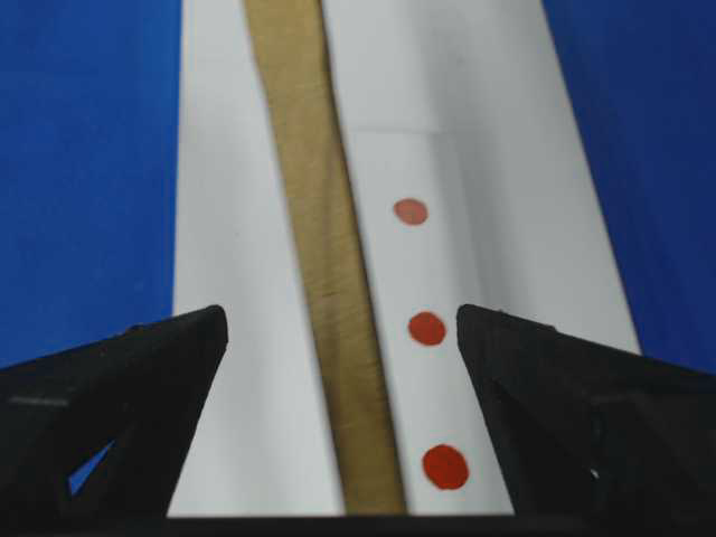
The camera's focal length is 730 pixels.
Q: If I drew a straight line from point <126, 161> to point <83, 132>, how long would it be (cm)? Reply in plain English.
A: 2.8cm or so.
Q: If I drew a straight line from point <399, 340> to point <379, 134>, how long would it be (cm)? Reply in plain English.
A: 11.0cm or so.
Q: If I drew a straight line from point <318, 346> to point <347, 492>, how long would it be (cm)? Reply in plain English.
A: 6.6cm or so.
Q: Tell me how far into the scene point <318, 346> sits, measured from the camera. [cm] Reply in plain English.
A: About 33.0cm.
